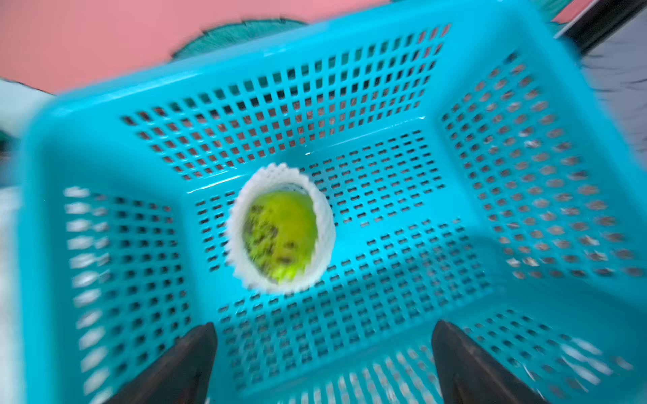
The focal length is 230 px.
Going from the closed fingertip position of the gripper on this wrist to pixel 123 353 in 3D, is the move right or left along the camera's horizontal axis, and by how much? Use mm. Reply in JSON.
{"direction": "left", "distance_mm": 122}

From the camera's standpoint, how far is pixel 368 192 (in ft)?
0.79

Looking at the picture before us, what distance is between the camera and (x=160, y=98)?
0.502 feet

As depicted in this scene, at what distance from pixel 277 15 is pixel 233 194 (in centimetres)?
16.6

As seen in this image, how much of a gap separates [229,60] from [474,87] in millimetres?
208

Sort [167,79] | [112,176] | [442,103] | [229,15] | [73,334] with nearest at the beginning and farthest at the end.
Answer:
[73,334], [167,79], [112,176], [229,15], [442,103]

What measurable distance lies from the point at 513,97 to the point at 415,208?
11.4 cm

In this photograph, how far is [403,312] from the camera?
0.696 ft

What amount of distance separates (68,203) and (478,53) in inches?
12.42

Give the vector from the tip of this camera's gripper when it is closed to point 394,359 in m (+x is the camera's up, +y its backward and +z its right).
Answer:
(-0.064, -0.088, 0.060)

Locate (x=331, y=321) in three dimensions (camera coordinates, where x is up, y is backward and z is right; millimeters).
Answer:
(-99, -211, 10)

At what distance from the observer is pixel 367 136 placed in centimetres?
25.0

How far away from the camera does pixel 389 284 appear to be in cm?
22.0

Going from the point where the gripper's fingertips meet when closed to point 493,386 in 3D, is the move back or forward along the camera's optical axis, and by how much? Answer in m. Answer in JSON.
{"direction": "back", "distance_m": 0.033}

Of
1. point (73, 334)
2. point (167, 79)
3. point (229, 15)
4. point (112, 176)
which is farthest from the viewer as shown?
point (229, 15)

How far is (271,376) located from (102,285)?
0.14 m

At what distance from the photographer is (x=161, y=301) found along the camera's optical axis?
176mm

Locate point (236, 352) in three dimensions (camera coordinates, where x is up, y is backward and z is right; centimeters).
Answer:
(-12.0, -20.1, -7.5)

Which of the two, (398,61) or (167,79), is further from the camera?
(398,61)

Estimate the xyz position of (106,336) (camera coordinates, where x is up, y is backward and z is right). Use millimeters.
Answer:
(-72, -135, -127)

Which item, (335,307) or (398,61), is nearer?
(398,61)

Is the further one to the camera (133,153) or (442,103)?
(442,103)

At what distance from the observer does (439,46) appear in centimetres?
19.2

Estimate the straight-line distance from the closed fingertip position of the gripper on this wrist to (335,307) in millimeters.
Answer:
125

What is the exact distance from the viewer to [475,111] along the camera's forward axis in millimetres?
211

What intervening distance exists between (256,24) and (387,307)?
28.1 centimetres

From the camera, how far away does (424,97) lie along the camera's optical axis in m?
0.23
